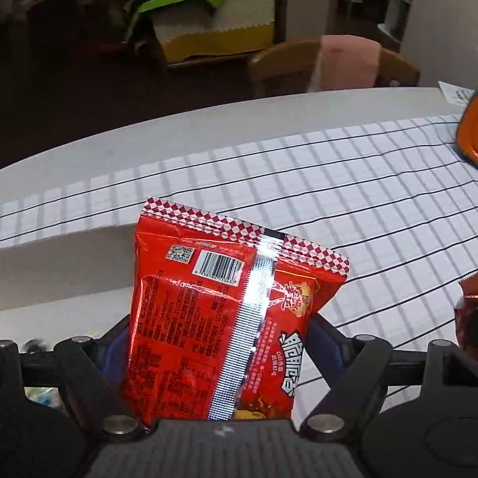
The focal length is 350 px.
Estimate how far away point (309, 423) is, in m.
0.060
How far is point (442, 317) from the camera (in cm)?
35.9
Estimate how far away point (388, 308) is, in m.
0.371
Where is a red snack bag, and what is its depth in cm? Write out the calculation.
Position in the image: (227, 293)
Edge pixels: (132, 306), (302, 349)
Apparent size = sqrt((302 - 132)^2 + (349 - 306)^2) = 175 px
Real size ≈ 6.9 cm
Depth = focal length * real size / apparent size = 350 * 6.9 / 175 = 13.8 cm
